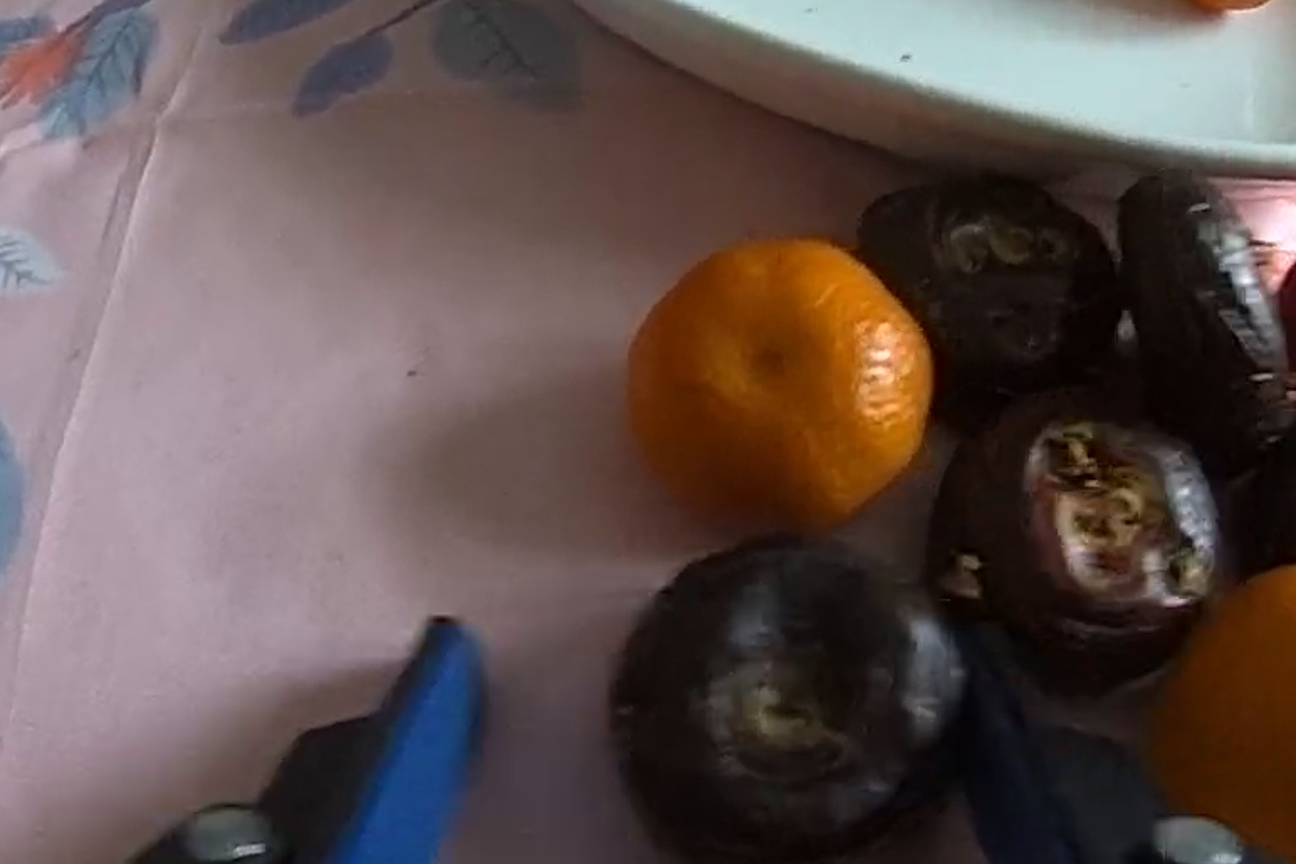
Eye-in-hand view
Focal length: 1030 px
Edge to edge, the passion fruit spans 3.9 centimeters.
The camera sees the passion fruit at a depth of 10.5 centimeters.
